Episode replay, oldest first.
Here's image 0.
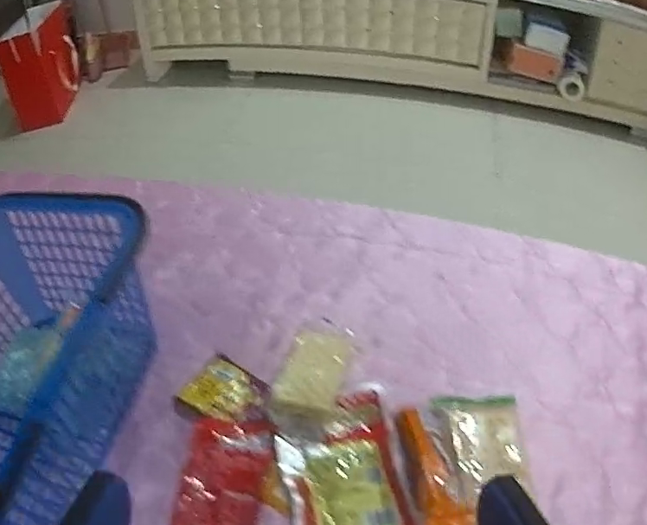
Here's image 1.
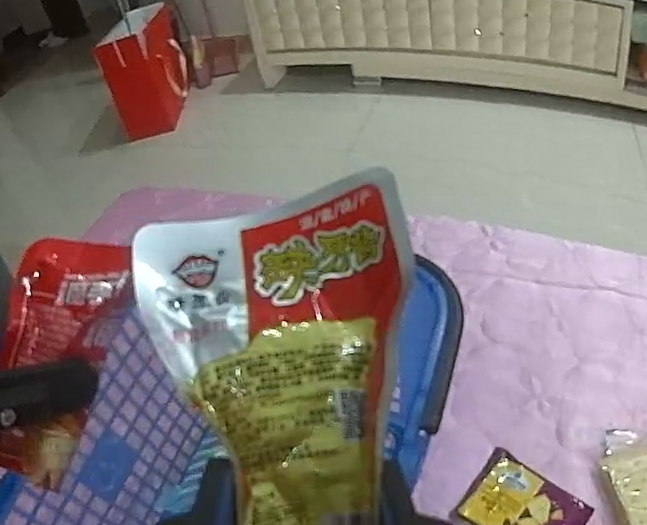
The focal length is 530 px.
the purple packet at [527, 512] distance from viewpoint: 25.5 cm
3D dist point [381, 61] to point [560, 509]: 145.5 cm
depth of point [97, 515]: 25.0 cm
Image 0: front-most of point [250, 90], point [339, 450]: Point [339, 450]
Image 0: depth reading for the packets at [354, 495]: 31.9 cm
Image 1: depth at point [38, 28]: 319.8 cm
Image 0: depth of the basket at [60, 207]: 35.8 cm
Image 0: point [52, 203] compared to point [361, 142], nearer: Point [52, 203]
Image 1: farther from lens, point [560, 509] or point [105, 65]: Point [105, 65]
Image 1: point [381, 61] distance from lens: 150.7 cm
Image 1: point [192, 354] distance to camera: 14.1 cm
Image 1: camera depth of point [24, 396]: 13.3 cm
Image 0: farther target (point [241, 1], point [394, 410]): Point [241, 1]
